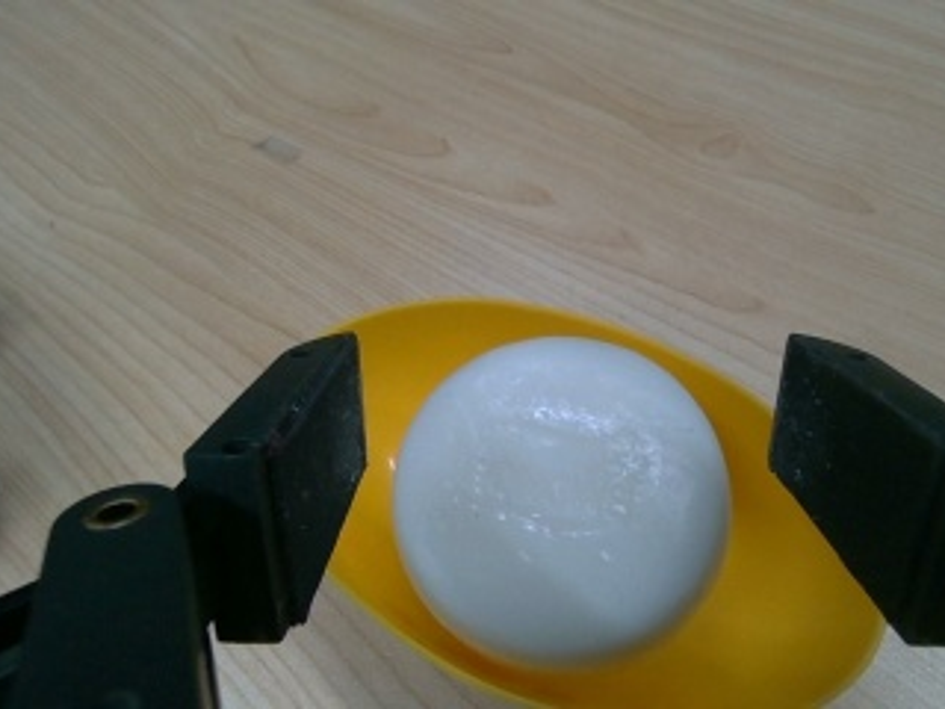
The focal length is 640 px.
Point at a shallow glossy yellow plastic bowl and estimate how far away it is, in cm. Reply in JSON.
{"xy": [772, 645], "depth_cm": 11.8}
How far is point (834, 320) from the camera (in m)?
0.199
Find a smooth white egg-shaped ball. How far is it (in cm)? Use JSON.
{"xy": [562, 480], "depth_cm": 11.6}
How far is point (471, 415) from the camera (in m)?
0.125
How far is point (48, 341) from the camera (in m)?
0.224
